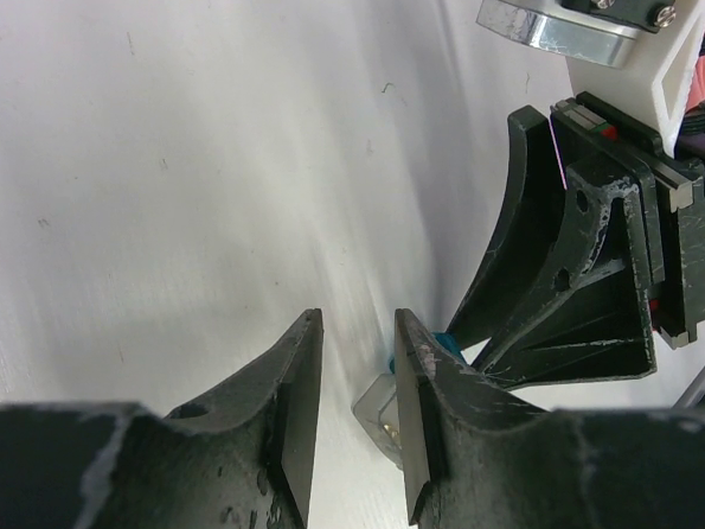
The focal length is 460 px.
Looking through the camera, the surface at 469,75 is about 28cm away.
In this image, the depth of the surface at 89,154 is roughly 16cm.
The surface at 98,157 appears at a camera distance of 16cm.
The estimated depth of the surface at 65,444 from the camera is 3cm.
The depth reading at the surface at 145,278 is 16cm.
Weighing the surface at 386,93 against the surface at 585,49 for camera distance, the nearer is the surface at 585,49.
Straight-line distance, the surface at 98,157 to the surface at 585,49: 16cm.
